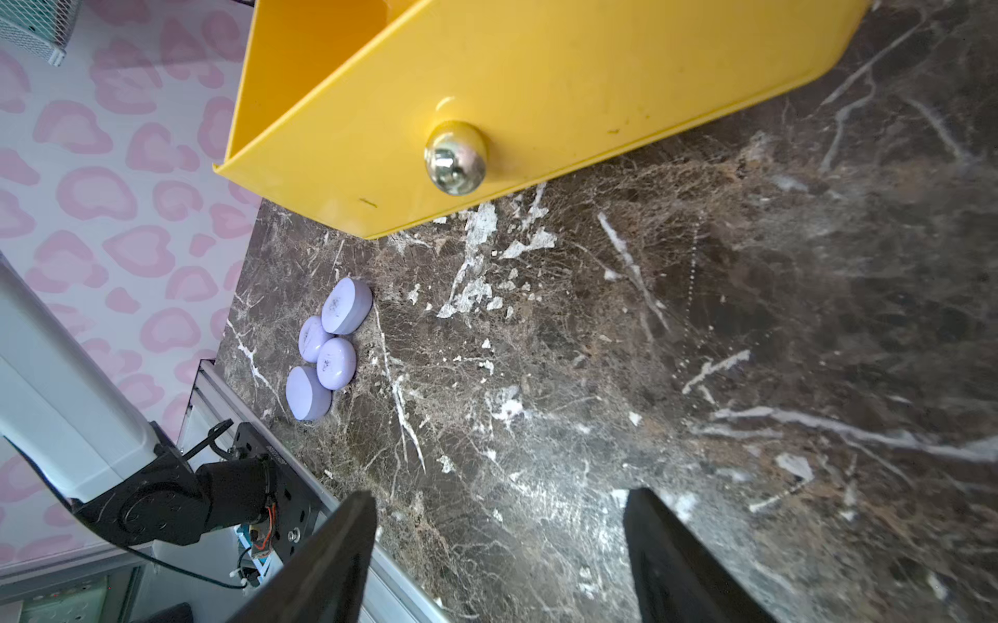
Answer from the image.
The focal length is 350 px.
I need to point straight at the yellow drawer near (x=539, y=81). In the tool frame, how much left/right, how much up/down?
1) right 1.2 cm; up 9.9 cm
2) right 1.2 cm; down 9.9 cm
1) right 1.2 cm; up 9.9 cm
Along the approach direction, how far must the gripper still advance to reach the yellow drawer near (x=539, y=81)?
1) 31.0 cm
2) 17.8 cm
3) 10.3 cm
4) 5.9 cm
4) 5.9 cm
